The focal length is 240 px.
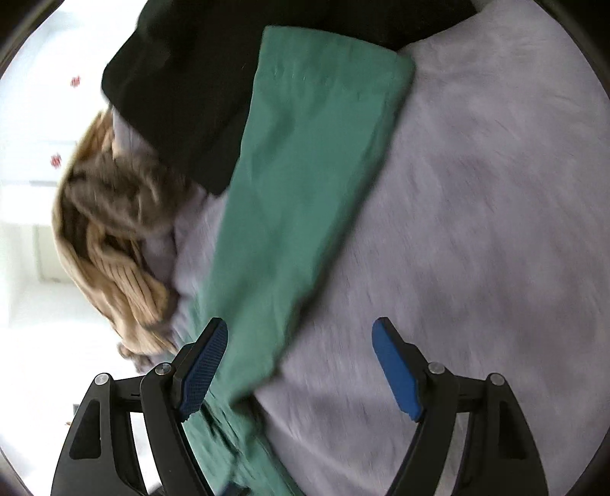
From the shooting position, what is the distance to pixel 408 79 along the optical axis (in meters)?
0.12

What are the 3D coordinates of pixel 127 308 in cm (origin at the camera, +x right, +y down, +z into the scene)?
(-44.7, 12.7, 47.9)

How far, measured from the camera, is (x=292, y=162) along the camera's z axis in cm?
20.0

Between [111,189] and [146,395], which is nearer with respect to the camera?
[146,395]

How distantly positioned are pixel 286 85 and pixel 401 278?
20.5 cm

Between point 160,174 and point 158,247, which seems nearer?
point 160,174

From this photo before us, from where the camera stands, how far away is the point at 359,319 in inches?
5.63

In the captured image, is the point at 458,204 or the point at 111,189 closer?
the point at 458,204

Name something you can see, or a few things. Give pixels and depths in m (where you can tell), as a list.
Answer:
- tan knitted garment (110, 239)
- black garment (183, 99): 0.199 m

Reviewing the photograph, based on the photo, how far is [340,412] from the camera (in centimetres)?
14.2

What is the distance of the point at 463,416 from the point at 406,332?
6.2 centimetres

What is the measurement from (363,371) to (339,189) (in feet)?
0.41

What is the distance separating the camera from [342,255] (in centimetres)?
16.1

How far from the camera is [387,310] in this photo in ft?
0.43

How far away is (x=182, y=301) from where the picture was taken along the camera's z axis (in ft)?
1.54

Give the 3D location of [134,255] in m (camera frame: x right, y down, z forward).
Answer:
(-0.415, -0.011, 0.484)

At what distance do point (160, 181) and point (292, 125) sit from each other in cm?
27.5

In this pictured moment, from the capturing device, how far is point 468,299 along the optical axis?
9.7 centimetres
